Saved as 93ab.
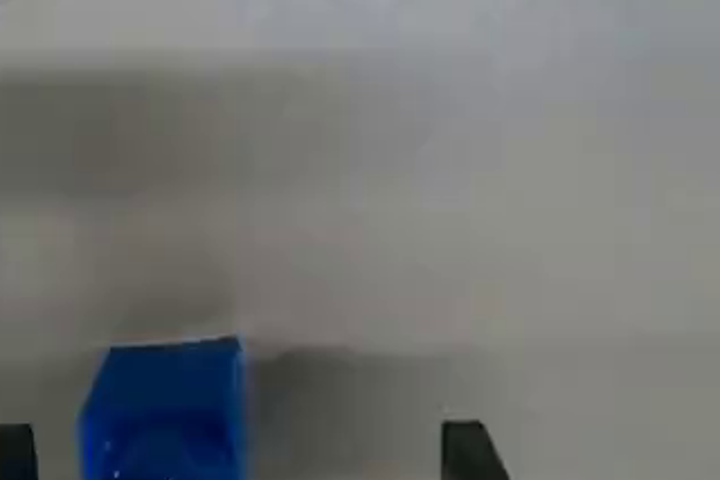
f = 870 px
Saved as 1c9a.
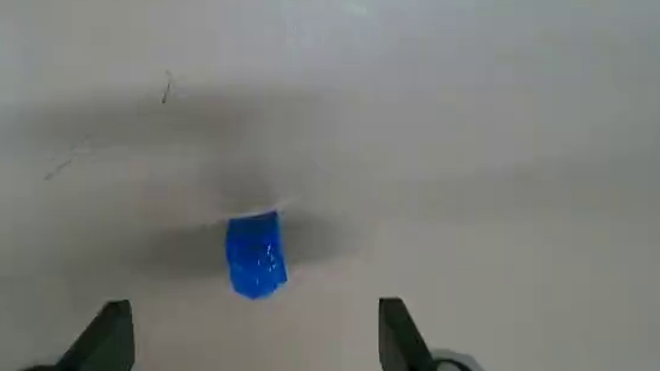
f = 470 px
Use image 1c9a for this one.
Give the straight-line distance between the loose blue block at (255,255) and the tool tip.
around 9.2 cm
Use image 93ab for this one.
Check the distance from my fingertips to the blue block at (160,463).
around 1.5 cm
